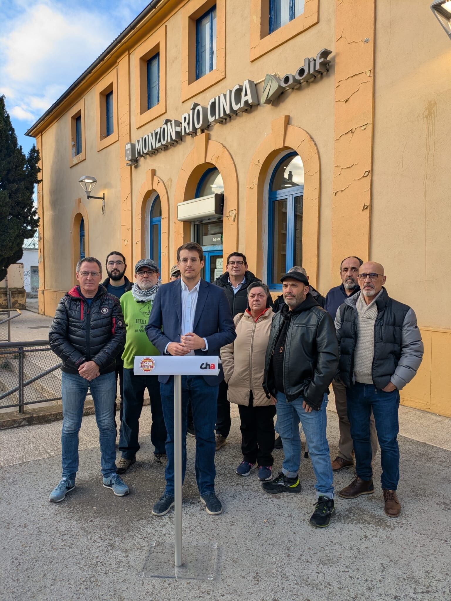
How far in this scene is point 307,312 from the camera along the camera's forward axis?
3.24 m

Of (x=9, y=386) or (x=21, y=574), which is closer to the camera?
(x=21, y=574)

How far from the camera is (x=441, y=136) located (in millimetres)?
5355

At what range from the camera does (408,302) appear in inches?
226

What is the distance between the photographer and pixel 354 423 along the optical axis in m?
3.47

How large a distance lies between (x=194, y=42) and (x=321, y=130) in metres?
5.13

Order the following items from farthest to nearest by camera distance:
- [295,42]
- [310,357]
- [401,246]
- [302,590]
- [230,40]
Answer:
[230,40]
[295,42]
[401,246]
[310,357]
[302,590]

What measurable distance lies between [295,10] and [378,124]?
3240 mm

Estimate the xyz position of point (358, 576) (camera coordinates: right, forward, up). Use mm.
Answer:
(806, 2523, -1671)

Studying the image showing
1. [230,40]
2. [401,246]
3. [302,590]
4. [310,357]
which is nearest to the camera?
[302,590]

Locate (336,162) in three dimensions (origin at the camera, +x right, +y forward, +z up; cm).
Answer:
(175, 656, 218)

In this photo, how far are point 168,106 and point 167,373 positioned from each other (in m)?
9.59

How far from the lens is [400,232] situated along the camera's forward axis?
5805 mm

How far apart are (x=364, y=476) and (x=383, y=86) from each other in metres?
5.28

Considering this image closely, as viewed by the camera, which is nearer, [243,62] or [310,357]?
[310,357]

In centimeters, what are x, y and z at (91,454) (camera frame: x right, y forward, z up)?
(-140, 435, -161)

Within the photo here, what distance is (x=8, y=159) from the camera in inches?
629

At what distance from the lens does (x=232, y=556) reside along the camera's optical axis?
8.88 feet

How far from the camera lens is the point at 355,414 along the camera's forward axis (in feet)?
11.3

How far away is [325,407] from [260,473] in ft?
3.30

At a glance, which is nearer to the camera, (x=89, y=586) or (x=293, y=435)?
(x=89, y=586)

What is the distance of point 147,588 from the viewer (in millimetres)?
2418

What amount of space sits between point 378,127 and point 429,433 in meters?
4.22
